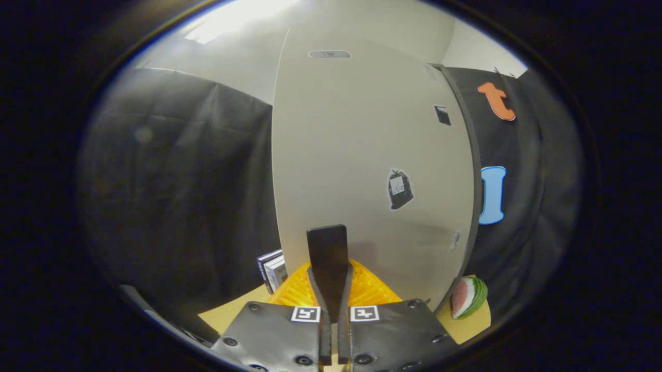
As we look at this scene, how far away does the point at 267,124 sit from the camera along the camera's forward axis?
96.5 cm

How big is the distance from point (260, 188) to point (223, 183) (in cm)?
24.2

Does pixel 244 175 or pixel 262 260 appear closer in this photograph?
pixel 262 260

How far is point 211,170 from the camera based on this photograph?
64.6cm

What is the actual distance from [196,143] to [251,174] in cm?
38.9

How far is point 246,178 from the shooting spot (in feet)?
2.747

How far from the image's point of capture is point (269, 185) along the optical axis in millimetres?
978

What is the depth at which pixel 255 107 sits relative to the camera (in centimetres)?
86.8

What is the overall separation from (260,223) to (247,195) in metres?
0.201

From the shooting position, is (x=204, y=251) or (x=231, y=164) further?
(x=231, y=164)

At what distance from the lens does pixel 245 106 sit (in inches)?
31.30

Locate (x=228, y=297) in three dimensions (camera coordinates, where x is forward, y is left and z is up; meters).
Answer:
(0.572, 0.555, -0.625)

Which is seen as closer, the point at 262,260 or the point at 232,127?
the point at 262,260

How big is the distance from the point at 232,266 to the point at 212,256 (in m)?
0.138

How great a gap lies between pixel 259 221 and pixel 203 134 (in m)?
0.630

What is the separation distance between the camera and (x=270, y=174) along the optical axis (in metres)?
0.989

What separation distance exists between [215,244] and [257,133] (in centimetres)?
75.8

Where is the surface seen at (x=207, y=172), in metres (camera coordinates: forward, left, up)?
(0.623, 0.601, 0.110)

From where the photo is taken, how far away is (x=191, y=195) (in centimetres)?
54.2

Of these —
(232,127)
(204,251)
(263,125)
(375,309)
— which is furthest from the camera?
(263,125)

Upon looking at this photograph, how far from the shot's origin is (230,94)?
674mm

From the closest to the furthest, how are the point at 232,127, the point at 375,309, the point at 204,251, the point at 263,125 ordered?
the point at 375,309
the point at 204,251
the point at 232,127
the point at 263,125

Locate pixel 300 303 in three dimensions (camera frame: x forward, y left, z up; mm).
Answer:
(77, 20, -73)
